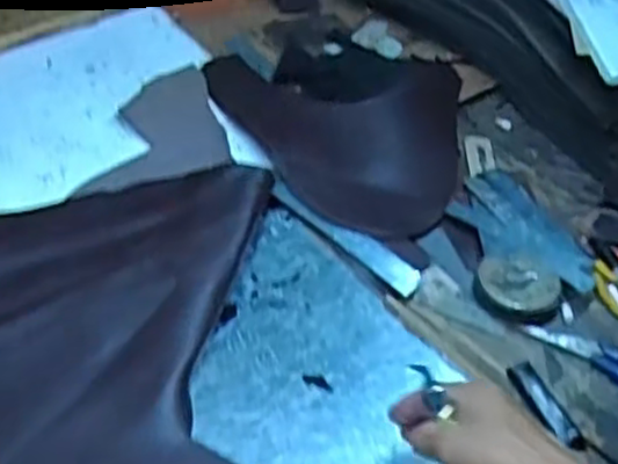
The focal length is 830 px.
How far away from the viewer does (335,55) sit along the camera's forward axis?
3.346 ft

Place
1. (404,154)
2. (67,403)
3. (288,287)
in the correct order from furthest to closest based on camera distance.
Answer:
1. (404,154)
2. (288,287)
3. (67,403)

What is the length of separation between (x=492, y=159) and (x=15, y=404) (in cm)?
54.2

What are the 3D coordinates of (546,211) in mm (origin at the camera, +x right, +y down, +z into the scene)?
(241, -21, 833)

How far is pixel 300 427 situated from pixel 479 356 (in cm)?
18.0

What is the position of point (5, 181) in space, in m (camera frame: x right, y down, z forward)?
(-0.285, -0.047, 0.790)

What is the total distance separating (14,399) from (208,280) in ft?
0.57

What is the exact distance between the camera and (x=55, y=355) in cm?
66.7

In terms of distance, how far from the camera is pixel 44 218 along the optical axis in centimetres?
76.7

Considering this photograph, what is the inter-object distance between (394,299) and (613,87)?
32.1 cm

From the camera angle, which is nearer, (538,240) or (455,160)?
(538,240)

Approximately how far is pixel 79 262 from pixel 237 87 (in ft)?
0.86

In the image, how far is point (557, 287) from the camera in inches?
29.18

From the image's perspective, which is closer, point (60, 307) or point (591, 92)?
point (60, 307)

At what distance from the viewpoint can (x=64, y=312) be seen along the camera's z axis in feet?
2.27

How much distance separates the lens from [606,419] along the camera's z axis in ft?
2.20

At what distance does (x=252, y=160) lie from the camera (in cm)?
82.4

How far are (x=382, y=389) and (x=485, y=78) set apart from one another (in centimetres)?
48.8

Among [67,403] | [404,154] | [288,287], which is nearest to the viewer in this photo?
[67,403]

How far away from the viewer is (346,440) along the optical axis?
0.63 metres

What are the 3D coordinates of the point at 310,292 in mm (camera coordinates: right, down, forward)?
(1, 54, 732)

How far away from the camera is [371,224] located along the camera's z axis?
2.651 feet
